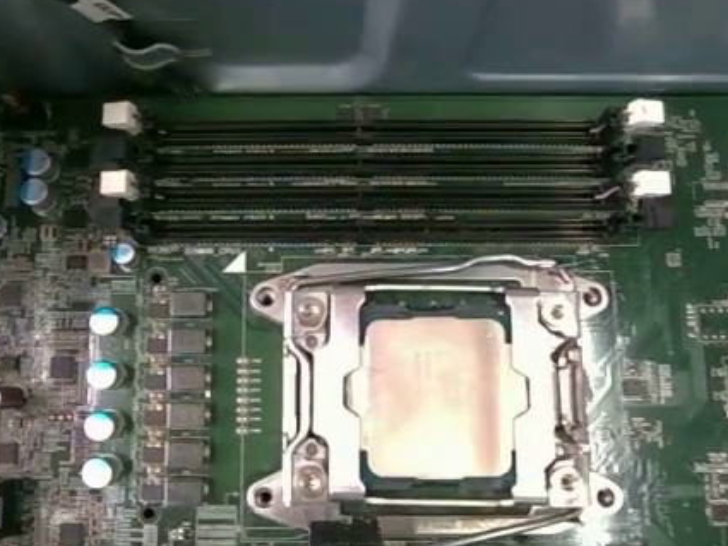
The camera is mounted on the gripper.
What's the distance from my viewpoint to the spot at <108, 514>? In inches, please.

7.1 in from the camera.

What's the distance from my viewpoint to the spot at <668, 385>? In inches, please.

7.9 in from the camera.

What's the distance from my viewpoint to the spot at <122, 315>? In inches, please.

7.4 in from the camera.

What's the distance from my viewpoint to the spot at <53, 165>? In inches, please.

7.5 in from the camera.

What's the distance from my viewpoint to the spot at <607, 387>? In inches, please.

7.8 in from the camera.

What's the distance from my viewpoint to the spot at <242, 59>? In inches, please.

7.7 in from the camera.

